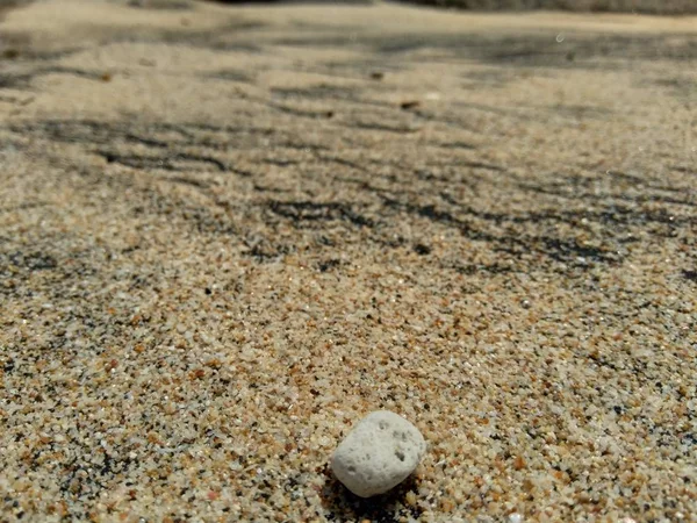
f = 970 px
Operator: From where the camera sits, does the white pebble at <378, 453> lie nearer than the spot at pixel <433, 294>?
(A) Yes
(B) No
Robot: A
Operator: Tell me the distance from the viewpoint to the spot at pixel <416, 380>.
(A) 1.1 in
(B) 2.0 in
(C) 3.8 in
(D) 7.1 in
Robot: D
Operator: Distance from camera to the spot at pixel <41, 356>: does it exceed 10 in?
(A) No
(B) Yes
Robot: A
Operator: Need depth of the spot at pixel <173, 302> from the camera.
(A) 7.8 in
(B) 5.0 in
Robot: A
